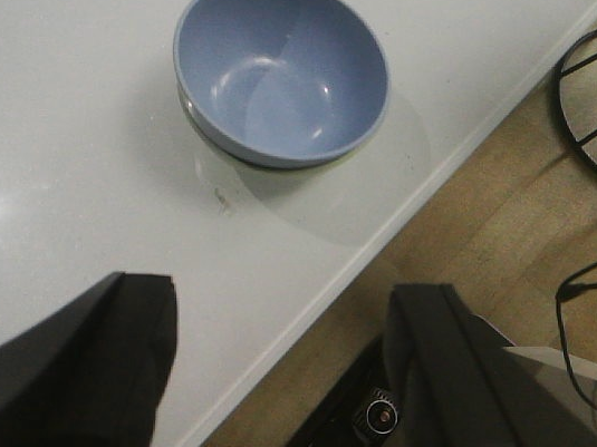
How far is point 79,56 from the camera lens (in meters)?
0.392

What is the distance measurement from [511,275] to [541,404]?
1248 mm

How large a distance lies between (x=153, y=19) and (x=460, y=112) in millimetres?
241

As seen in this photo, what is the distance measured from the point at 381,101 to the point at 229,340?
17.3cm

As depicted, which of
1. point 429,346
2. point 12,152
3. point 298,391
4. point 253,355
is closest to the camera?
point 429,346

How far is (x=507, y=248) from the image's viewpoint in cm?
126.4

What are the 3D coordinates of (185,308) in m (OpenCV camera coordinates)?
(-0.070, 0.053, 0.345)

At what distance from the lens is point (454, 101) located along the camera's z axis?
40.7 centimetres

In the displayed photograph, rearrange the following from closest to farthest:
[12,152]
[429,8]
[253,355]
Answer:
[253,355] < [12,152] < [429,8]

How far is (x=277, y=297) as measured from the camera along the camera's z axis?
352 mm

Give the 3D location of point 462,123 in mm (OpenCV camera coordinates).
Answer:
(121, -74, 402)

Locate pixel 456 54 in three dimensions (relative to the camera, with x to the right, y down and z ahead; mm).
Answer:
(123, -131, 420)

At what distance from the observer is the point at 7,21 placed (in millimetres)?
395

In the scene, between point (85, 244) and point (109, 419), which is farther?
point (85, 244)

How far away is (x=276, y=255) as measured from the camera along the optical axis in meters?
0.360

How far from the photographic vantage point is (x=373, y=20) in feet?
1.389

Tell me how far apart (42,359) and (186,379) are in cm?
26.6

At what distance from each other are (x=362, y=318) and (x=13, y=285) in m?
0.870

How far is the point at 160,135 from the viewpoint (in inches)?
14.91

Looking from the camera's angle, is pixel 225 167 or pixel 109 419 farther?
pixel 225 167

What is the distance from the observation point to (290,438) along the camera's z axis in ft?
3.499

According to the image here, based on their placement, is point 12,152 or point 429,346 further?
point 12,152

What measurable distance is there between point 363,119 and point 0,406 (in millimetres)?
295
